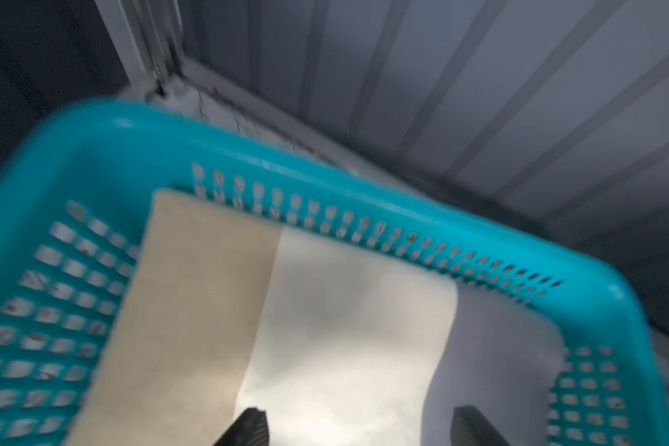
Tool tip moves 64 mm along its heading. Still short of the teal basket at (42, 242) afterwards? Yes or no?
no

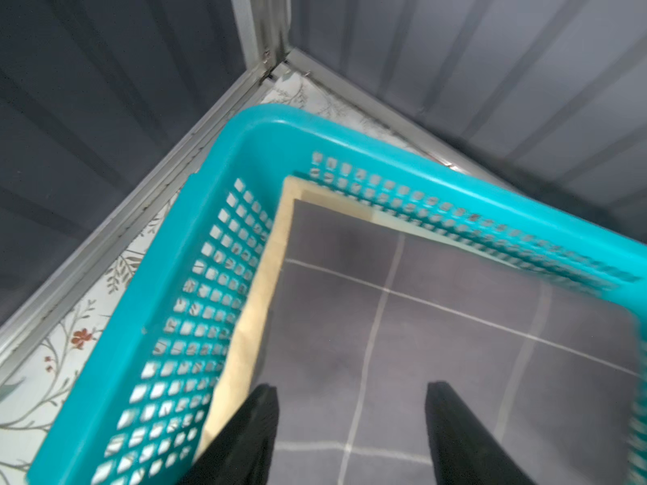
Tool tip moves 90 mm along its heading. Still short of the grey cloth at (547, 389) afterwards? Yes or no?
no

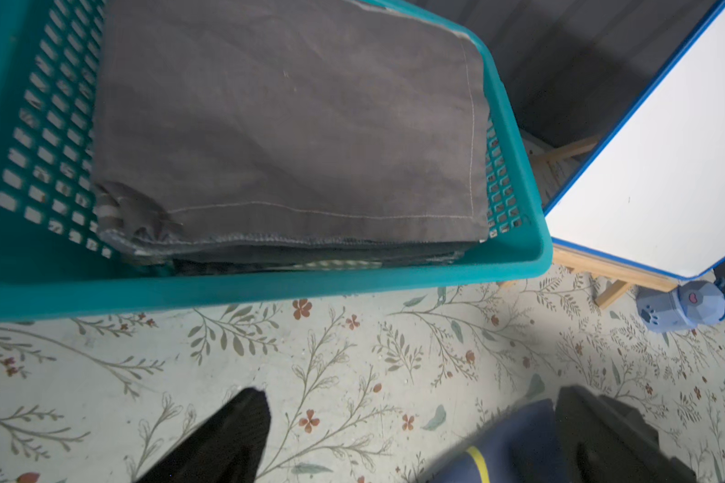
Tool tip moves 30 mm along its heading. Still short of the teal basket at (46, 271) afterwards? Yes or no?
yes

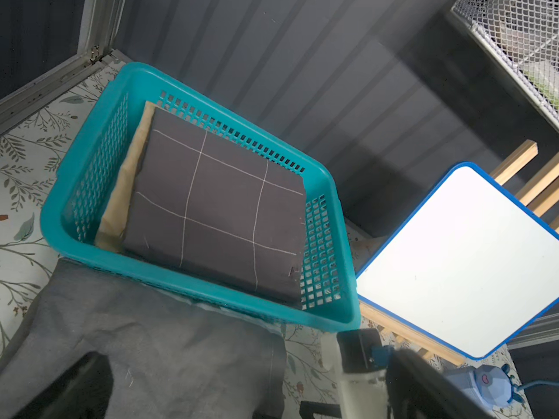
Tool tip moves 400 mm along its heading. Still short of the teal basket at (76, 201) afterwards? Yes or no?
no

